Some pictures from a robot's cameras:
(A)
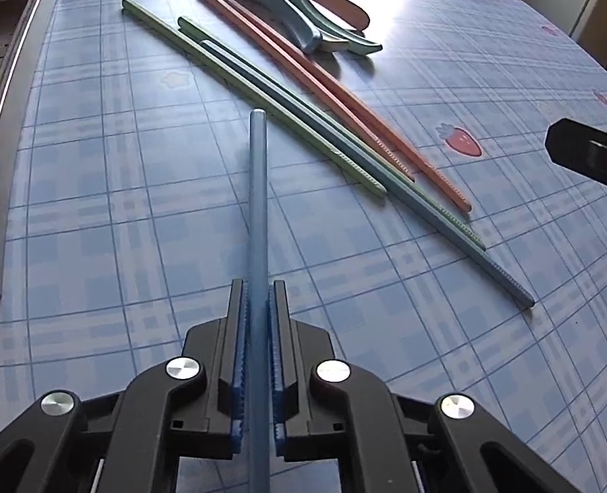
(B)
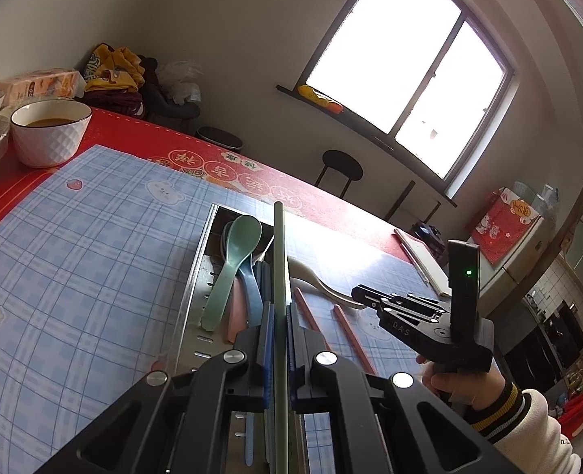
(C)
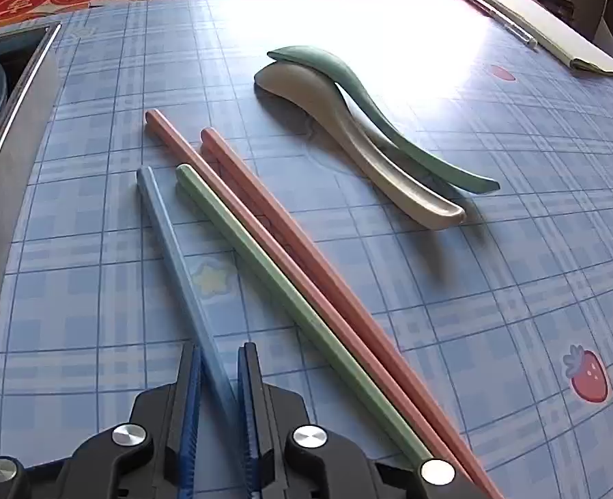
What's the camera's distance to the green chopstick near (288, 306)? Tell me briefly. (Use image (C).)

Maybe 5.7 inches.

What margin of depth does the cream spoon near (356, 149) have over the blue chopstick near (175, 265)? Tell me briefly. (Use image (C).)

Approximately 1.9 inches.

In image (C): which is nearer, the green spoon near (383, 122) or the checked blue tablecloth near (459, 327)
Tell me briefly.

Closer: the checked blue tablecloth

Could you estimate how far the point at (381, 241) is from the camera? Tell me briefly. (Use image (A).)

About 6.6 inches.

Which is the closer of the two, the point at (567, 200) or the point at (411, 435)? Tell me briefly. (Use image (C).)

The closer one is the point at (411, 435).

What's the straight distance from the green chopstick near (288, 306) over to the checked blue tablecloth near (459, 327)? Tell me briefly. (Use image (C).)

Best guess: 2.6 inches.

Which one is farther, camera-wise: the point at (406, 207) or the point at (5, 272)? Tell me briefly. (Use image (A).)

The point at (406, 207) is the farther one.

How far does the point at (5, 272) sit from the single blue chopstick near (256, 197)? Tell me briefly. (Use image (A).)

Roughly 4.0 inches.

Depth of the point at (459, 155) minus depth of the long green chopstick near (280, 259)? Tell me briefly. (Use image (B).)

My estimate is 58.0 inches.

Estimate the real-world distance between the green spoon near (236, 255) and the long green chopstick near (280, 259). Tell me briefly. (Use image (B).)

5.5 inches or so.

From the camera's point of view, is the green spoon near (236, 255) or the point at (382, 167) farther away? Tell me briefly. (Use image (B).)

The point at (382, 167).

